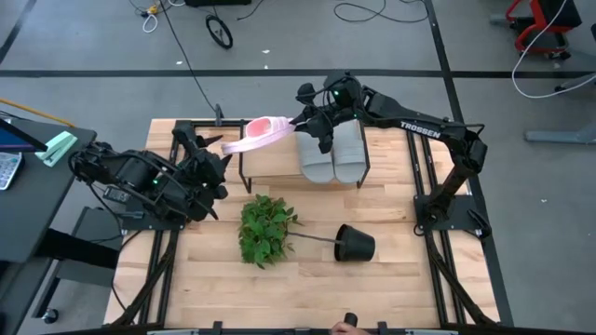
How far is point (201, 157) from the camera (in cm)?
56.9
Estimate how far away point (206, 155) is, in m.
0.576
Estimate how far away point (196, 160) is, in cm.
57.5
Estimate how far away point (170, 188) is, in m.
0.527
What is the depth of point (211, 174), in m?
0.589
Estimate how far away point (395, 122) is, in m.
0.701
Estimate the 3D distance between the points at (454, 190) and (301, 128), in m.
0.462
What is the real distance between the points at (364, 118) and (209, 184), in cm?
39.1
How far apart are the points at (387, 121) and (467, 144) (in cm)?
20.0
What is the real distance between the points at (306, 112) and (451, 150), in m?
0.359
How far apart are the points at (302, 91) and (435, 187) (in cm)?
51.4
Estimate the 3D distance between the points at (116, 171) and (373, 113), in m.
0.538
